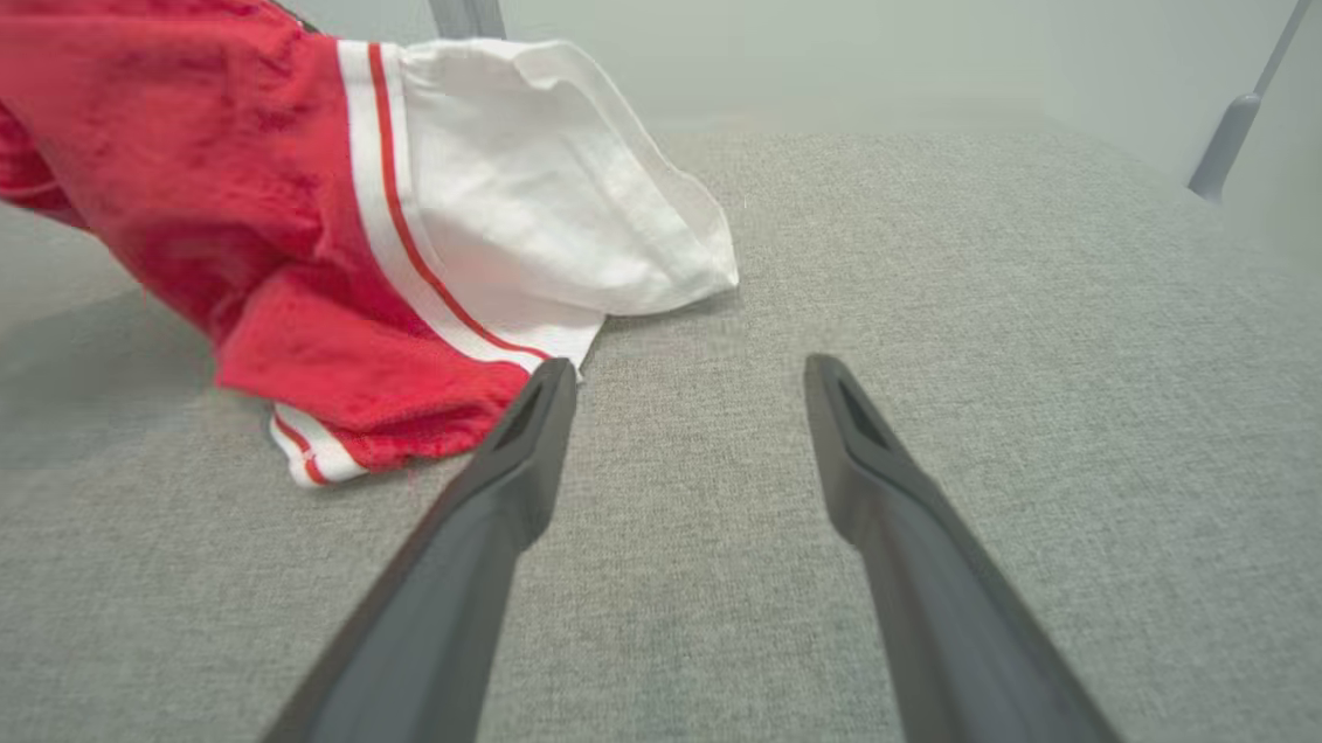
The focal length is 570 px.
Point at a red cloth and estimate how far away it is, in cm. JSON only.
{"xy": [137, 105], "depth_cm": 15.3}
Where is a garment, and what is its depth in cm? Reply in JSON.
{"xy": [396, 208], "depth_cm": 17.6}
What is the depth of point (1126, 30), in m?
0.677
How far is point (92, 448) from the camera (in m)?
0.199
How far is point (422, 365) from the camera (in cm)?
19.1
